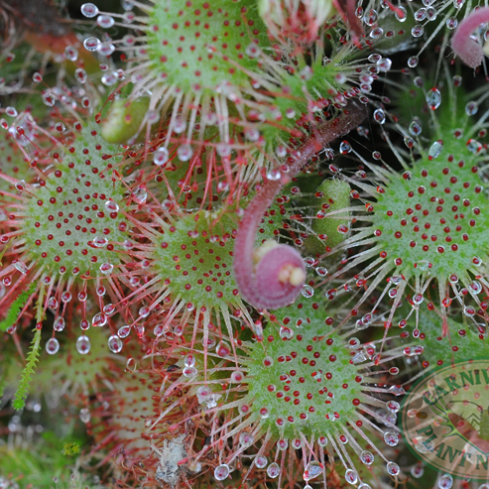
### Is the separation between the spot at (50, 388) and the camera under 3.5 centimeters?
no

### Find the depth of the curled flower stalk at (274, 258). Answer in centimeters. Just the number.
5.5

### camera to the spot at (307, 192) distance pls
Answer in centimeters. Just the number.
6.6

### does the spot at (56, 183) sit further than 4 centimeters away from the lens
yes

### Checking: how far is the spot at (51, 244) from my camera right now? Answer in centimeters. Just the number.
6.4

### How far is the curled flower stalk at (274, 258) to the spot at (56, 183)? Answer in centimeters. Just the number.
1.9

